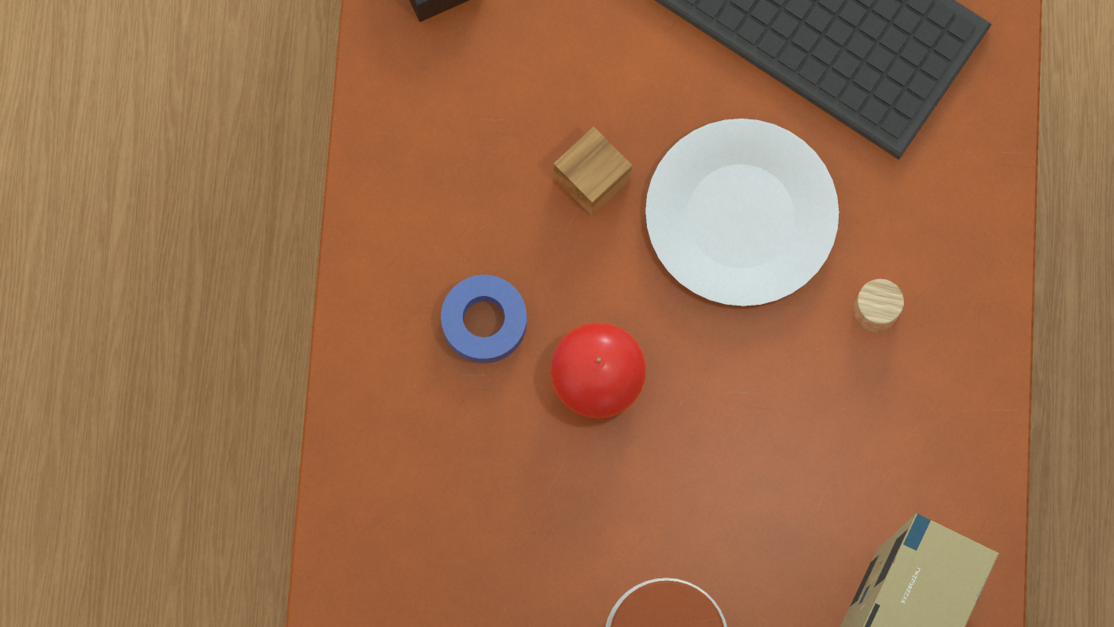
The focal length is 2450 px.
<question>distance point (570, 165) and the cylinder at (878, 305)</question>
<answer>It comes to 0.26 m.</answer>
<question>Distance between the block at (592, 170) and the plate at (742, 212) please</question>
<answer>About 0.12 m apart.</answer>
<question>Point (9, 368) — depth?</question>
<answer>I'd estimate 2.54 m.</answer>
<question>How far away from the viewer does the cylinder at (878, 305) sit?</question>
<answer>Looks like 1.84 m.</answer>
<question>the plate at (742, 212) further than 1 m from cam
Return a boolean.</question>
<answer>True</answer>
<question>Checking: how far is the block at (592, 170) from my camera right now?</question>
<answer>The depth is 1.85 m.</answer>
<question>Tell me the distance from the viewpoint to point (963, 541).</question>
<answer>I'd estimate 1.62 m.</answer>
<question>Camera distance of point (722, 138)?</question>
<answer>Roughly 1.89 m from the viewpoint.</answer>
